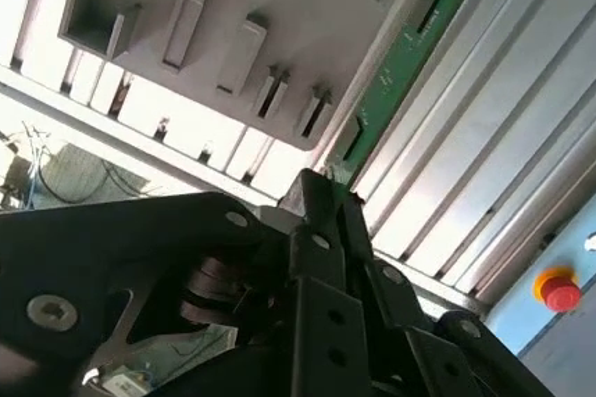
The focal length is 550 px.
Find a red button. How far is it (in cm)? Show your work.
Position in the image: (560, 292)
Endpoints: (547, 280), (574, 307)
Size in the image = √((574 − 547)² + (307 − 280)²) = 38 px
True size ≈ 3.1 cm
Distance from the camera = focal length × true size / size in the image = 550 × 3.1 / 38 = 44.9 cm
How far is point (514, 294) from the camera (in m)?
0.473
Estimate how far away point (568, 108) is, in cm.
42.8
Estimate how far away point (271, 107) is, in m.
0.405
